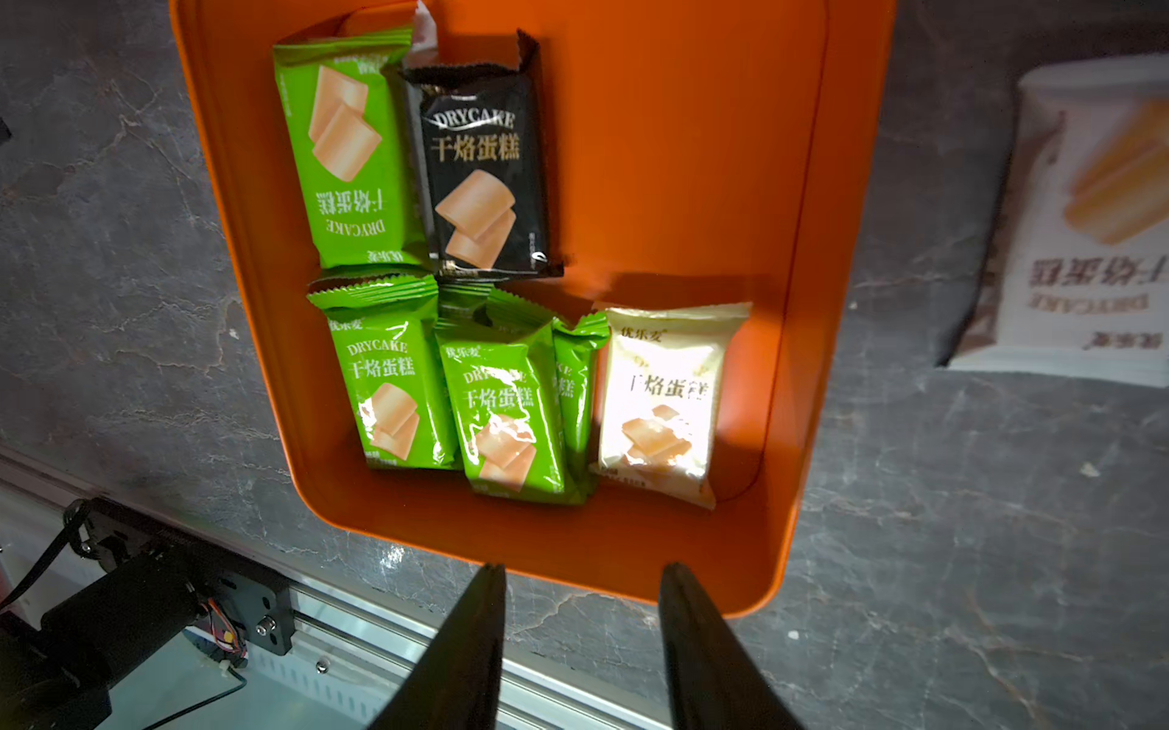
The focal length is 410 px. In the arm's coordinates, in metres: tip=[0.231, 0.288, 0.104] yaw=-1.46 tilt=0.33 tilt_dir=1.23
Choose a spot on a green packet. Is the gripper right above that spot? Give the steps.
Green packet: pixel (383, 312)
Spot straight below the gripper: (636, 431)
Gap right in the picture ≈ -0.102 m
Gap up in the picture ≈ 0.042 m
Picture right, in the arm's axes = (cos(yaw), sin(yaw)) = (cos(-1.46), sin(-1.46)) = (0.111, -0.994)
Picture up, in the arm's axes = (-sin(yaw), cos(yaw)) = (0.994, 0.111)
Move = gap right * picture right + gap up * picture up = -0.102 * (0.111, -0.994) + 0.042 * (0.994, 0.111) = (0.030, 0.106) m
Goal = tip + move = (0.231, 0.288) + (0.030, 0.106) = (0.261, 0.394) m
Length of the move = sqrt(0.030^2 + 0.106^2) = 0.110 m
Lined up (within 0.02 m)? 0.110 >= 0.02, so no
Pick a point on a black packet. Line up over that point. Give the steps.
Black packet: pixel (472, 104)
Spot straight below the gripper: (636, 431)
Gap right in the picture ≈ -0.060 m
Gap up in the picture ≈ 0.110 m
Picture right, in the arm's axes = (cos(yaw), sin(yaw)) = (cos(-1.46), sin(-1.46)) = (0.111, -0.994)
Picture up, in the arm's axes = (-sin(yaw), cos(yaw)) = (0.994, 0.111)
Move = gap right * picture right + gap up * picture up = -0.060 * (0.111, -0.994) + 0.110 * (0.994, 0.111) = (0.103, 0.072) m
Goal = tip + move = (0.231, 0.288) + (0.103, 0.072) = (0.334, 0.360) m
Length of the move = sqrt(0.103^2 + 0.072^2) = 0.126 m
Already lined up (within 0.02 m)? 0.126 >= 0.02, so no
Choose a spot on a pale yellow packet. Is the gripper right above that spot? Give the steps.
Pale yellow packet: pixel (667, 348)
Spot straight below the gripper: (636, 431)
Gap right in the picture ≈ 0.010 m
Gap up in the picture ≈ 0.034 m
Picture right, in the arm's axes = (cos(yaw), sin(yaw)) = (cos(-1.46), sin(-1.46)) = (0.111, -0.994)
Picture up, in the arm's axes = (-sin(yaw), cos(yaw)) = (0.994, 0.111)
Move = gap right * picture right + gap up * picture up = 0.010 * (0.111, -0.994) + 0.034 * (0.994, 0.111) = (0.035, -0.006) m
Goal = tip + move = (0.231, 0.288) + (0.035, -0.006) = (0.266, 0.282) m
Length of the move = sqrt(0.035^2 + (-0.006)^2) = 0.036 m
Lined up (within 0.02 m)? 0.036 >= 0.02, so no
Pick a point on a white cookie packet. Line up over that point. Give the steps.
White cookie packet: pixel (1053, 264)
Spot straight below the gripper: (636, 431)
Gap right in the picture ≈ 0.116 m
Gap up in the picture ≈ 0.067 m
Picture right, in the arm's axes = (cos(yaw), sin(yaw)) = (cos(-1.46), sin(-1.46)) = (0.111, -0.994)
Picture up, in the arm's axes = (-sin(yaw), cos(yaw)) = (0.994, 0.111)
Move = gap right * picture right + gap up * picture up = 0.116 * (0.111, -0.994) + 0.067 * (0.994, 0.111) = (0.079, -0.108) m
Goal = tip + move = (0.231, 0.288) + (0.079, -0.108) = (0.310, 0.180) m
Length of the move = sqrt(0.079^2 + (-0.108)^2) = 0.134 m
Already lined up (within 0.02 m)? 0.134 >= 0.02, so no
